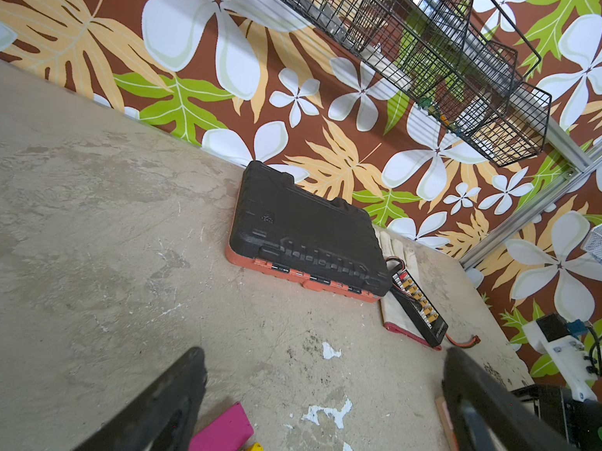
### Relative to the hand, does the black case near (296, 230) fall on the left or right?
Left.

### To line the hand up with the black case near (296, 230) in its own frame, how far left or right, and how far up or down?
1.5 inches left, 4.1 inches down.

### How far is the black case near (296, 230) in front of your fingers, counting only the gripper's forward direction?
10.8 inches.

